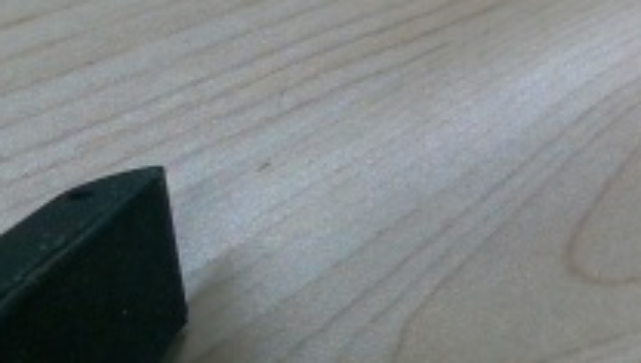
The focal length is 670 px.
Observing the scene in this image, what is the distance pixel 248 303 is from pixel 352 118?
0.109 feet

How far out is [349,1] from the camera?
4.69 inches

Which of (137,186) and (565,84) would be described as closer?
(137,186)

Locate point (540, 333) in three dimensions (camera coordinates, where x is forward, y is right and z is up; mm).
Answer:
(90, 31, -22)

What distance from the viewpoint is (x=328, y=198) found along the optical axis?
0.10m

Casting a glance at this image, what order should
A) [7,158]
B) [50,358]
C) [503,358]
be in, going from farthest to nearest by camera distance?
[7,158], [503,358], [50,358]

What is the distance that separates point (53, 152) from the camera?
11.5cm

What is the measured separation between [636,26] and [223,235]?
0.253ft

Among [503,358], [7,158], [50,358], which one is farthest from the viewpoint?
[7,158]

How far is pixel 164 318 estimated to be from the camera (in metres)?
0.09

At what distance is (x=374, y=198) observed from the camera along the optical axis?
10.3 cm

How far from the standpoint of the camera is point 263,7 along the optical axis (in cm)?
12.1

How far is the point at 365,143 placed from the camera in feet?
0.35

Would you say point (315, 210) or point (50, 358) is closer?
point (50, 358)

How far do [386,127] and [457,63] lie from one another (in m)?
0.02

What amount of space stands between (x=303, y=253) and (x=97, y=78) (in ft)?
0.16

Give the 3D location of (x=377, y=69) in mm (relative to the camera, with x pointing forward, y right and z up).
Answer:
(113, 10, 19)

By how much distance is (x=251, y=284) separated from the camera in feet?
0.33

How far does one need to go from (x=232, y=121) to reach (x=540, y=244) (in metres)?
0.05

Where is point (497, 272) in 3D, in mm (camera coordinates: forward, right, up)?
(94, 26, -13)

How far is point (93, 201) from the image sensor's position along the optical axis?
0.08 meters

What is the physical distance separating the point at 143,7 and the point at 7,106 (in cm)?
2.7

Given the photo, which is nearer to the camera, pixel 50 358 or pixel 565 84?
pixel 50 358
